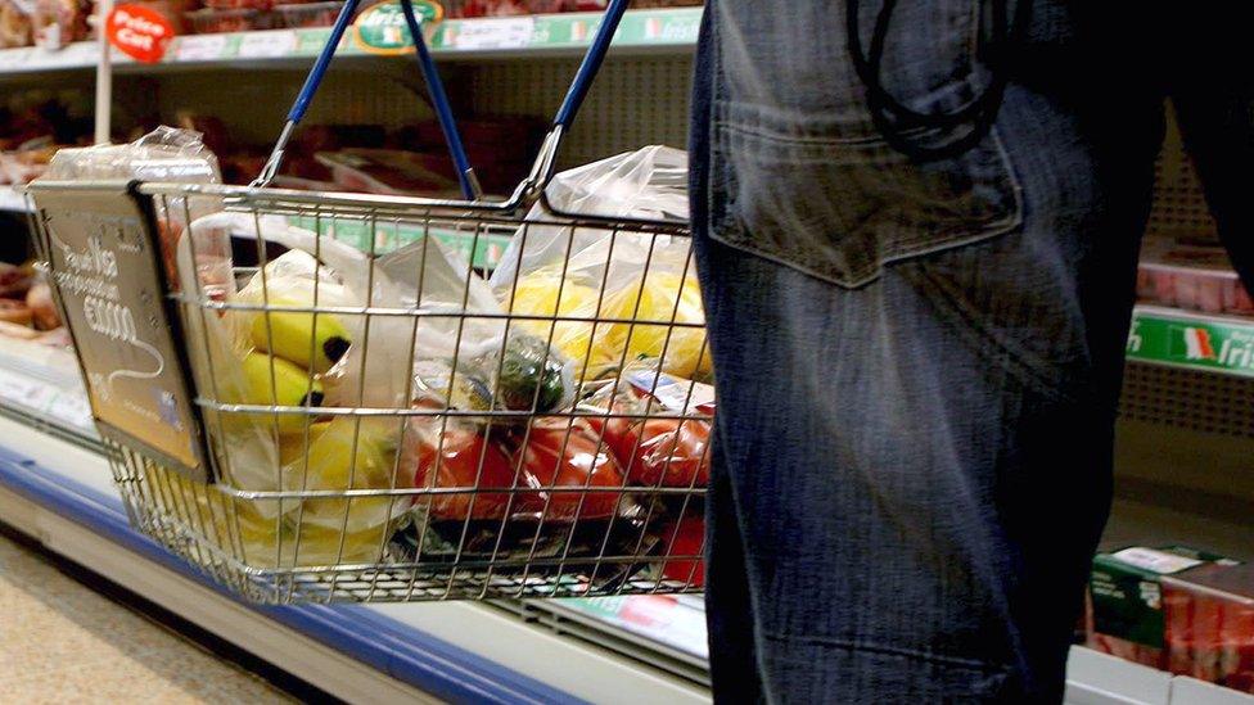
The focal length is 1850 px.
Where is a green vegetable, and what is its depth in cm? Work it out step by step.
Position in the image: (531, 375)
Edges: (523, 334), (537, 412)
Apparent size = sqrt((537 - 523)^2 + (412 - 334)^2) = 79 px
True size ≈ 4.8 cm
Distance = focal length * true size / apparent size = 1850 * 4.8 / 79 = 112.4 cm
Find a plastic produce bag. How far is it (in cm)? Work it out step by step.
Position in the image: (612, 270)
Edges: (601, 162), (617, 367)
Apparent size = sqrt((617 - 601)^2 + (367 - 162)^2) = 206 px
True size ≈ 14.0 cm
Distance = focal length * true size / apparent size = 1850 * 14.0 / 206 = 125.7 cm
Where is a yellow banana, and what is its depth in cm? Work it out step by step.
Position in the image: (301, 337)
Edges: (252, 324), (347, 348)
Apparent size = sqrt((347 - 252)^2 + (348 - 324)^2) = 98 px
True size ≈ 6.0 cm
Distance = focal length * true size / apparent size = 1850 * 6.0 / 98 = 113.3 cm
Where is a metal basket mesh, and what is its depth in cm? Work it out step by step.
Position in the image: (449, 412)
Edges: (114, 443), (711, 417)
Apparent size = sqrt((711 - 114)^2 + (443 - 417)^2) = 598 px
True size ≈ 36.7 cm
Distance = focal length * true size / apparent size = 1850 * 36.7 / 598 = 113.5 cm
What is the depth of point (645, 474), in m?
1.175
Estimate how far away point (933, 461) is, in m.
0.887
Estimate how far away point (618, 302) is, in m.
1.228
